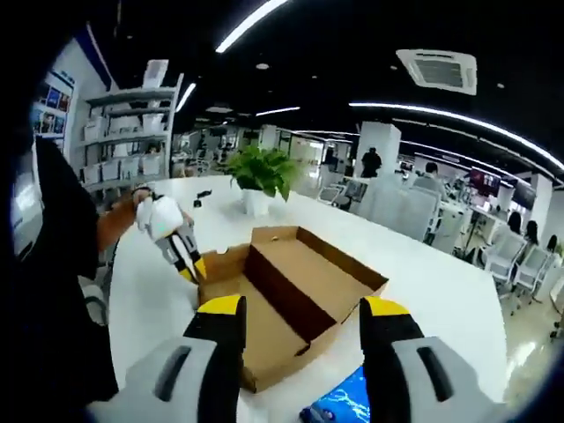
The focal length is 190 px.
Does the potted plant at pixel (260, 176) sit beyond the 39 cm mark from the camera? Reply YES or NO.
YES
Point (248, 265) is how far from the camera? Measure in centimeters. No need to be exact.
That's 47 cm.
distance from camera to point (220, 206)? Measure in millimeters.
I'd estimate 951 mm.
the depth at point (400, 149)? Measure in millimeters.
The depth is 4777 mm.
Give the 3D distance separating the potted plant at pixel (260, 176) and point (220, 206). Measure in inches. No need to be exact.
roughly 13 in
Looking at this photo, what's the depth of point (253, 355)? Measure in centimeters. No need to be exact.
Somewhere near 25 cm.
